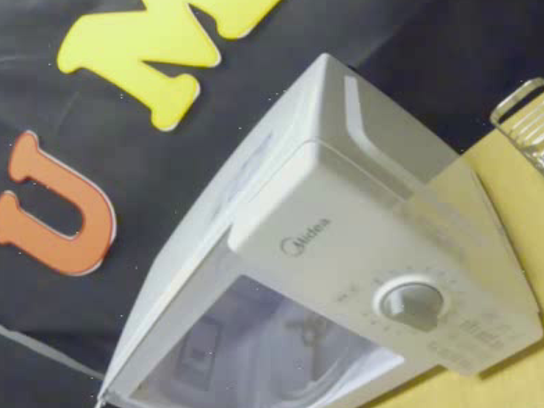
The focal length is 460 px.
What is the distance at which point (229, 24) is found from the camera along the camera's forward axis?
0.668m

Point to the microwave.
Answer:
(355, 249)

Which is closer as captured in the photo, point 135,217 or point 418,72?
point 418,72

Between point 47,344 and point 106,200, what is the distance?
1.820ft

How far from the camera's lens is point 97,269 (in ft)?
3.026

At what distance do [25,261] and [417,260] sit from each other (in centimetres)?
95.7

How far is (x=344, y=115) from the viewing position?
338mm

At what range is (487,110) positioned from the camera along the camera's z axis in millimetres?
639

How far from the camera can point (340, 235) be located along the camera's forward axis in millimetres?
255

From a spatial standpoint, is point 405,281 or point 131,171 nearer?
point 405,281

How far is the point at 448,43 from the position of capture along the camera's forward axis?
59.9cm

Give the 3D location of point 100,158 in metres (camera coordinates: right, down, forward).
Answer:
(-0.327, -0.114, 0.810)

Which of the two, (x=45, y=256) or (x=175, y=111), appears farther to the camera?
(x=45, y=256)

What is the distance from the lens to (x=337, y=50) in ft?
2.136

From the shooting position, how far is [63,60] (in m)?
0.727

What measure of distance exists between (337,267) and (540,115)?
1.019 ft

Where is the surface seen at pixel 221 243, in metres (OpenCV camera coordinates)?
(-0.034, 0.029, 0.293)

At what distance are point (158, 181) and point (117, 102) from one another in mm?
192
